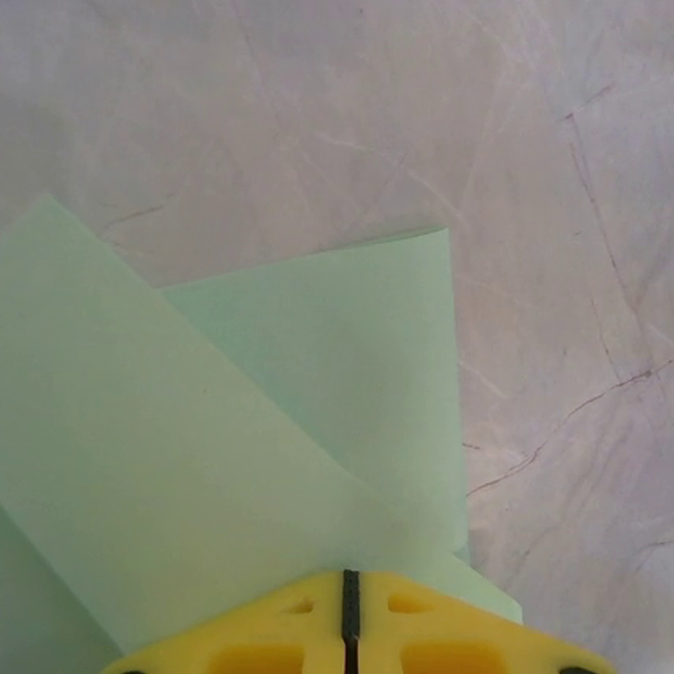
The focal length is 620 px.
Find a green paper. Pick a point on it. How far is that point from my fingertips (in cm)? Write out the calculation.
Where the fingertips would meet: pixel (349, 605), depth ≈ 9.3 cm
Green paper: pixel (157, 479), depth ≈ 7.0 cm
Ahead = object depth - fingertip depth = 7.0 - 9.3 = -2.3 cm
Right of the fingertips ≈ -2.2 cm
Down from the fingertips ≈ -2.3 cm
Total distance = √(ahead² + right² + down²) = √((-2.3)² + (-2.2)² + (-2.3)²) = 3.9 cm
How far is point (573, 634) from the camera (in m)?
0.135
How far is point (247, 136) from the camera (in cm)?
7.1
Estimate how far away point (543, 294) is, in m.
0.105
